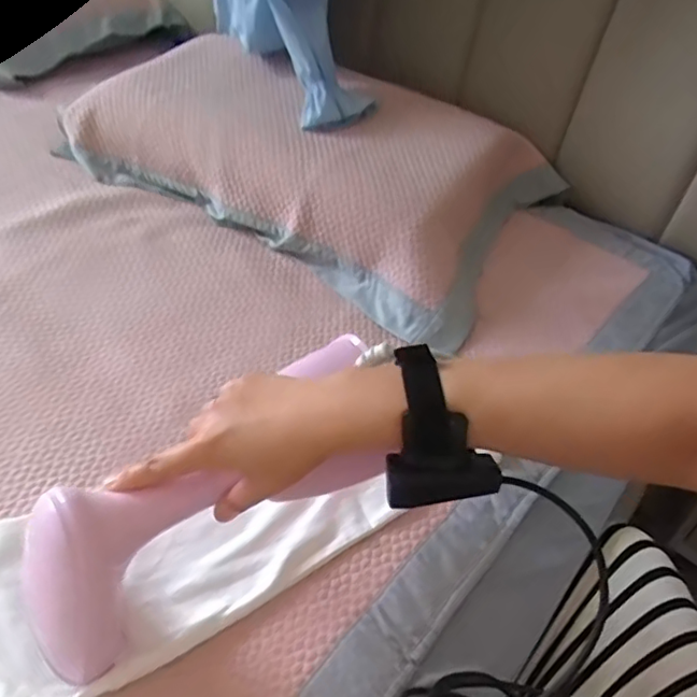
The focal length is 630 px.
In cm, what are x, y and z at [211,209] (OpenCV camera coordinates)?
(-18.0, -18.3, 82.6)

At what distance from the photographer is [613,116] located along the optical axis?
837mm

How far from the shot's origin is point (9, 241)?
0.757 m

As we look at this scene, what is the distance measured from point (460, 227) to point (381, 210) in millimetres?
104

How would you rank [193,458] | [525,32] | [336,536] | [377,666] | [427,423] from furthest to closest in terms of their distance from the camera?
[525,32] → [336,536] → [377,666] → [193,458] → [427,423]

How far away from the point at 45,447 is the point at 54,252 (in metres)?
0.290

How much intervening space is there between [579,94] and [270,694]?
0.774 metres

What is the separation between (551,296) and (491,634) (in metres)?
0.388

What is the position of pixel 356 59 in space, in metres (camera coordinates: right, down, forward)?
(0.013, -0.456, 0.992)

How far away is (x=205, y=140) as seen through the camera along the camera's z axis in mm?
808

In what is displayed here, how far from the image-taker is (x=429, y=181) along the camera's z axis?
74.6 cm

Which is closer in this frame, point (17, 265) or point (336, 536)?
point (336, 536)

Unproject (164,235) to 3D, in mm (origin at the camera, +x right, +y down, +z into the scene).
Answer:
(-232, -142, 788)

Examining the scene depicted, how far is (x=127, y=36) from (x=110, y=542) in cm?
103.3

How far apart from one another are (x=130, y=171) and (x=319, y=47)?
0.304 m

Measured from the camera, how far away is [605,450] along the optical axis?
31.7 centimetres

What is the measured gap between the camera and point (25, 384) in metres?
0.610

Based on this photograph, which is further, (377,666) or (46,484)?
(46,484)

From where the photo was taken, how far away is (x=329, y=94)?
0.819m

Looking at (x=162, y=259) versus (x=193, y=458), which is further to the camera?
(x=162, y=259)

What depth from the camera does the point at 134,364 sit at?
643 mm

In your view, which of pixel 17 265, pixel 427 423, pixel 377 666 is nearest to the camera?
pixel 427 423

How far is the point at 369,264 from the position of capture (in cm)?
73.7
